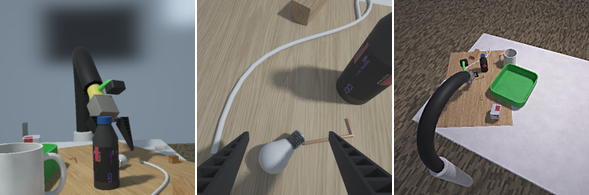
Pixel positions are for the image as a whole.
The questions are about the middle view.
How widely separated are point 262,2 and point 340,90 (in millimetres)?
210

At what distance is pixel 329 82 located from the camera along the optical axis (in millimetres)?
226

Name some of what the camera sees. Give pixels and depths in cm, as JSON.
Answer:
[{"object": "bottle", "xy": [382, 56], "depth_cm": 13.9}, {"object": "bulb", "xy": [280, 152], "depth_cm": 14.9}, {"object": "hex key", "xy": [326, 139], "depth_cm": 18.7}]

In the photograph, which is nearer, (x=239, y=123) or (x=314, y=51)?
(x=239, y=123)

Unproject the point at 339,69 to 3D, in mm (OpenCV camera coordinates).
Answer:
(67, -41, 237)

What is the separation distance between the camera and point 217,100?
19.3 cm

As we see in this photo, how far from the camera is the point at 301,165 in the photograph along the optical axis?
174 mm

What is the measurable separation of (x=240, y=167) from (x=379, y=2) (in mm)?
385

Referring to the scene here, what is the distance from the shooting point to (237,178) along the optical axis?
0.161m

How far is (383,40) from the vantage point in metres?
0.133

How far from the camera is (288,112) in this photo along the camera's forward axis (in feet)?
0.651

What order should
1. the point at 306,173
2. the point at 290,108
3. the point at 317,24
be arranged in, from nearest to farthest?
the point at 306,173 < the point at 290,108 < the point at 317,24

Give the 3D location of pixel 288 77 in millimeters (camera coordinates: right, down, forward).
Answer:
(-8, -29, 221)

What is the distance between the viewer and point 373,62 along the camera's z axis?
14.9cm

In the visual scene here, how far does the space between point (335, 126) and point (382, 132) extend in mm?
61

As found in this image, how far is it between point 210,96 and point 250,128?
0.216 feet

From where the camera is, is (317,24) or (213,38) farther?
(317,24)

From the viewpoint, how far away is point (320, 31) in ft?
0.874
